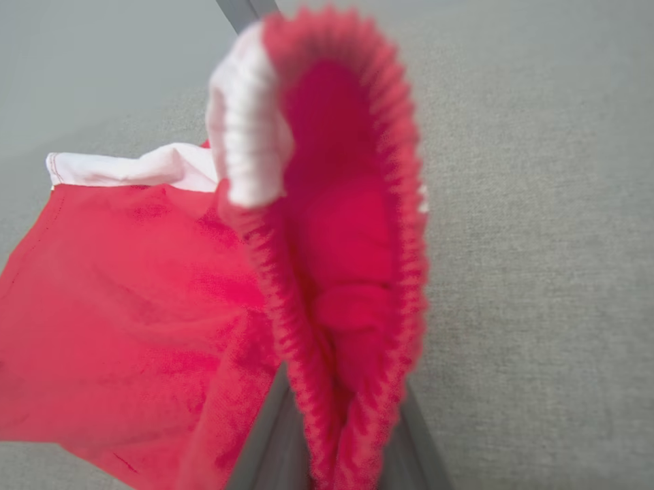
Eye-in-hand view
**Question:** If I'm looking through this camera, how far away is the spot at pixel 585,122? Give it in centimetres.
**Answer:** 13.7 cm.

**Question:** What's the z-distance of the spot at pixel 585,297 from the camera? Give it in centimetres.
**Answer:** 10.9 cm.

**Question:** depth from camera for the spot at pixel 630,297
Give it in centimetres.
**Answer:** 10.5 cm.

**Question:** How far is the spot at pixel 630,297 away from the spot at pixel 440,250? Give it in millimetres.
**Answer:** 63 mm.

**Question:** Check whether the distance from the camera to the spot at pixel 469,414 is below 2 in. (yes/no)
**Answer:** No.

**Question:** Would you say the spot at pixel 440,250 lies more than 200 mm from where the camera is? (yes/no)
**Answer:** No.

